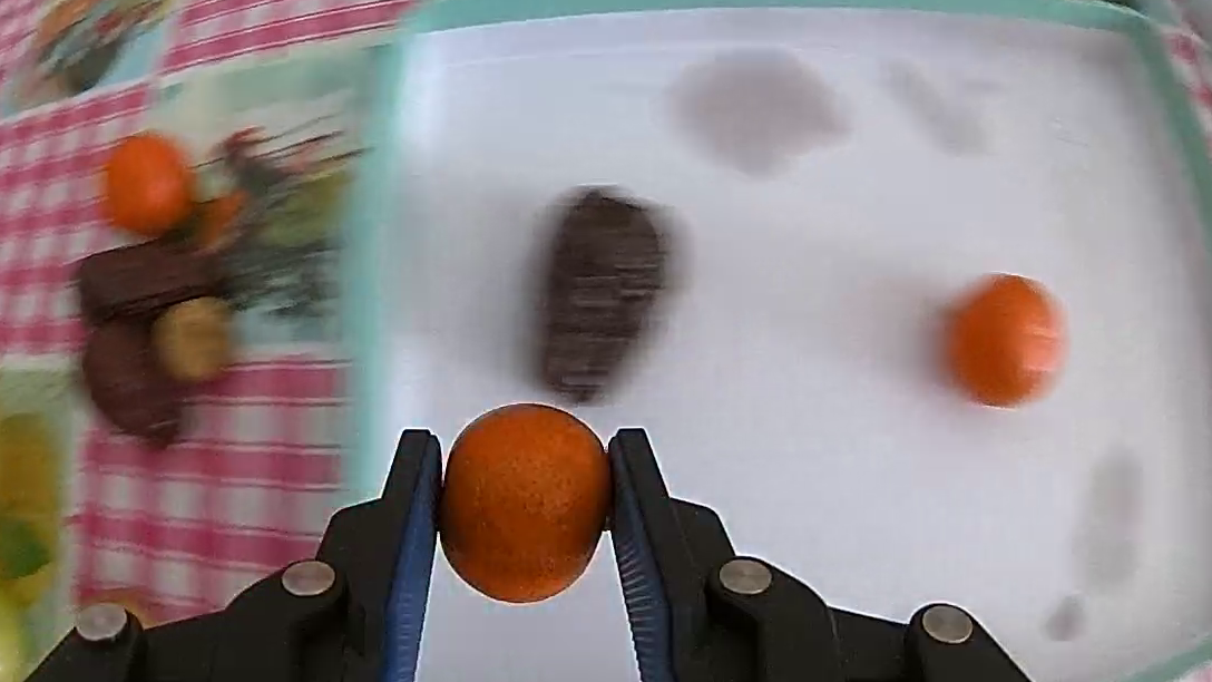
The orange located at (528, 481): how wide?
2.7 centimetres
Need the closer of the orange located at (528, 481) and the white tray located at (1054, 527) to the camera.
the orange
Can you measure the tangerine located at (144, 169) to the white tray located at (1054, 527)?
32.2 centimetres
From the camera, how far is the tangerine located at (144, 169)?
21.4 centimetres
